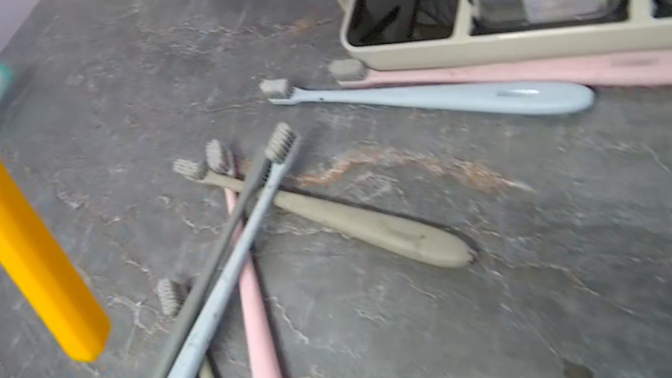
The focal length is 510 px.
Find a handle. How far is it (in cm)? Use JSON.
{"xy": [519, 97], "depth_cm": 23.8}
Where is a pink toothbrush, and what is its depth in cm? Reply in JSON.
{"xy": [655, 66], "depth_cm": 21.4}
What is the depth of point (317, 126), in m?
0.301
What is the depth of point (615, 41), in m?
0.223
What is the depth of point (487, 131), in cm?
24.7
